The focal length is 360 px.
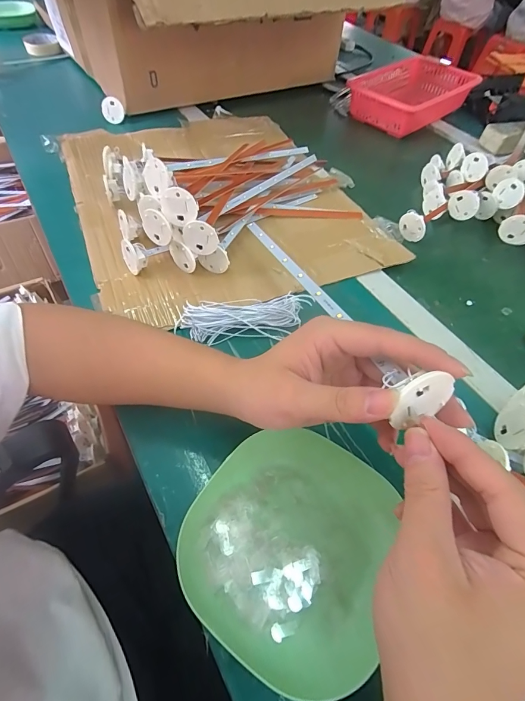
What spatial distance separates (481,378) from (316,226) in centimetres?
27.5

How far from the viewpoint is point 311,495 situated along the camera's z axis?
0.28 metres

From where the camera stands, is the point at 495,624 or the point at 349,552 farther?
the point at 349,552

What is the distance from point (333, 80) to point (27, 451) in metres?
1.00

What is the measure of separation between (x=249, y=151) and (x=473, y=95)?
590mm

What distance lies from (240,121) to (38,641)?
2.566 feet

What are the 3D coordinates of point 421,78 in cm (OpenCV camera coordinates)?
(35.9, -61.5, 82.0)

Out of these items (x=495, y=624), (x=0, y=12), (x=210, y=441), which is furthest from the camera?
(x=0, y=12)

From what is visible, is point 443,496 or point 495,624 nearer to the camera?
point 495,624

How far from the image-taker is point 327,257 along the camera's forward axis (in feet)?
1.50

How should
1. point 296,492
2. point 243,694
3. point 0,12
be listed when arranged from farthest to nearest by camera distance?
point 0,12
point 296,492
point 243,694

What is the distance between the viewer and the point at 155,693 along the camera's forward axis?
0.46 meters

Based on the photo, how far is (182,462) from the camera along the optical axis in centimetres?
29.7

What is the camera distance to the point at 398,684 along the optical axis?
5.39 inches

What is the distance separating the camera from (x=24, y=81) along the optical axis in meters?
0.81

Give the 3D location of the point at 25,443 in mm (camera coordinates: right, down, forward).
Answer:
(-297, 116, 453)

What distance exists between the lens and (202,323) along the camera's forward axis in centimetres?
37.1

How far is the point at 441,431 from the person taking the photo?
0.560ft

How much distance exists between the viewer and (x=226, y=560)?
0.820ft

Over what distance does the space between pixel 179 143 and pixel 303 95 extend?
15.43 inches

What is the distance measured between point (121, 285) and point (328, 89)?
76.2cm

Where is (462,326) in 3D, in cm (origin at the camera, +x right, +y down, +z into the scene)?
(22.8, -2.8, 41.4)

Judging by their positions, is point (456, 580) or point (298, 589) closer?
point (456, 580)
